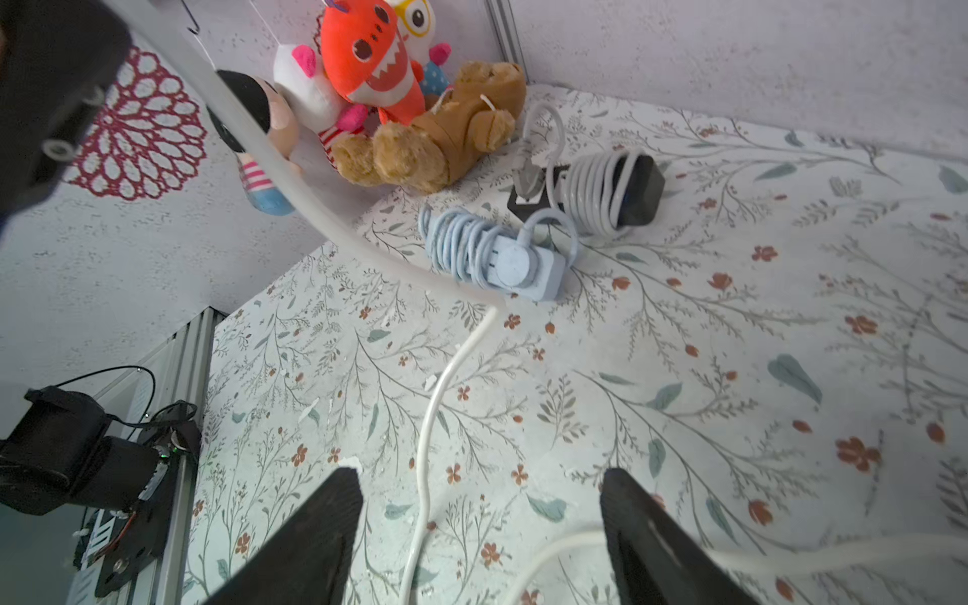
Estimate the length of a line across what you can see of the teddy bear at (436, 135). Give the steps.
Actual size ≈ 28.4 cm
Edge pixels: (358, 183), (525, 83)
Apparent size = √((525 − 358)² + (183 − 83)²) = 195 px
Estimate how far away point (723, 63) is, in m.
0.381
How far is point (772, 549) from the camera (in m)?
0.179
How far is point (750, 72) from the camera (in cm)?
36.4
